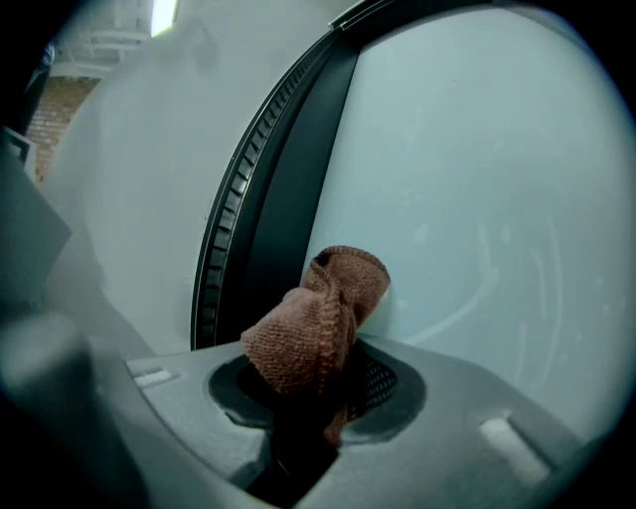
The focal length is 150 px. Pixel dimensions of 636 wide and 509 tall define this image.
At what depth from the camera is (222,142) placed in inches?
6.05

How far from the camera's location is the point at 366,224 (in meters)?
0.113

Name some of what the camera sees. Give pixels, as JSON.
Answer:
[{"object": "pale window glass", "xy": [487, 179]}]

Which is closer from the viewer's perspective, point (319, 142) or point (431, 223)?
point (431, 223)

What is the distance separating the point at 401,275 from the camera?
85 mm

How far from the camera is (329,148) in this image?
16.1 centimetres

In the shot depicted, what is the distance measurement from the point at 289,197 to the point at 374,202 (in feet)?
0.246

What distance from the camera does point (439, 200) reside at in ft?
0.244

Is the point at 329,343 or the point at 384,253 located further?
the point at 384,253

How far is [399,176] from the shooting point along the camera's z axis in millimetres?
97

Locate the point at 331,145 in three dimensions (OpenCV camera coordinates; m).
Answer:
(0.016, -0.135, 0.163)

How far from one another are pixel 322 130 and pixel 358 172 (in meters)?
0.081

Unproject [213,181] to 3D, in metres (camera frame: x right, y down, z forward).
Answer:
(-0.134, -0.092, 0.157)

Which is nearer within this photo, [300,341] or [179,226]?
[300,341]

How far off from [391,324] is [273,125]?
18.6cm

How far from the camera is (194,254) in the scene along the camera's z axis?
0.153 meters

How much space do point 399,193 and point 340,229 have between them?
0.190ft

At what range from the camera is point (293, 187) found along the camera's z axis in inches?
5.31
